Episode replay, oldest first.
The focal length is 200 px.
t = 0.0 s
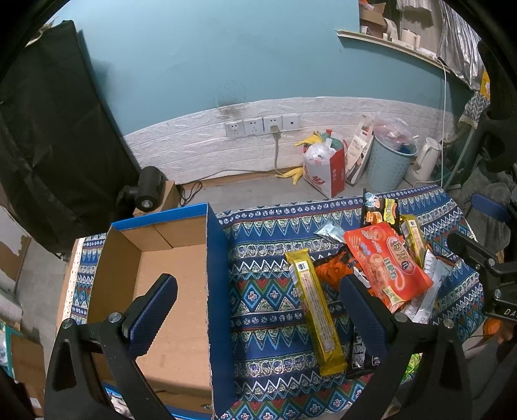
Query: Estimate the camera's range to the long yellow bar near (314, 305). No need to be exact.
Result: 27 cm
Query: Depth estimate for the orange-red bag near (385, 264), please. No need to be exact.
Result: 24 cm
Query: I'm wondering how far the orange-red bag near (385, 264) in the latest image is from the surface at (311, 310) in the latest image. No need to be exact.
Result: 13 cm
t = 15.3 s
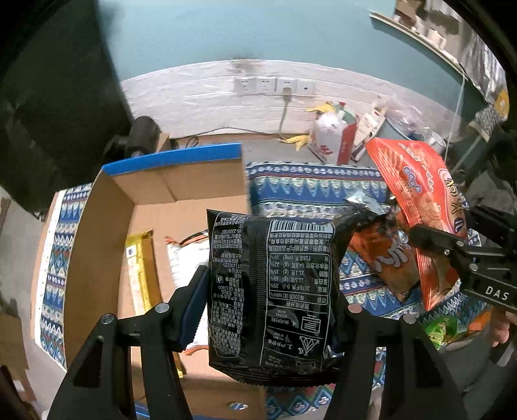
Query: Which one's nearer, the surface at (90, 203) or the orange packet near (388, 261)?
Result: the surface at (90, 203)
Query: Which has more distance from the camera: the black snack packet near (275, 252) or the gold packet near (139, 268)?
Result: the gold packet
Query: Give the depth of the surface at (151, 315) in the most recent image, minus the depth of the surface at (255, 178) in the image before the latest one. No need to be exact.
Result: -99 cm
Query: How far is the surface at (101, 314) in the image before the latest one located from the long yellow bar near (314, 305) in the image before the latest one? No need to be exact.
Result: 37 cm
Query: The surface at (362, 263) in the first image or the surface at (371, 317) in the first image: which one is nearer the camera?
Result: the surface at (371, 317) in the first image
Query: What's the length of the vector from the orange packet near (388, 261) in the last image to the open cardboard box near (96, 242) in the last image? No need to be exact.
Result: 43 cm
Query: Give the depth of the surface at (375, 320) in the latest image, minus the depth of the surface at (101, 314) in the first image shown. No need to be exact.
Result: -17 cm
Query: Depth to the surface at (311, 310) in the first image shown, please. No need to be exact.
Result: 27 cm
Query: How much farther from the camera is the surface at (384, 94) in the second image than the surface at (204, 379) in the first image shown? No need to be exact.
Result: 42 cm
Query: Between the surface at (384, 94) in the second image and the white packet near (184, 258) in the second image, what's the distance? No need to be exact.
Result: 104 cm
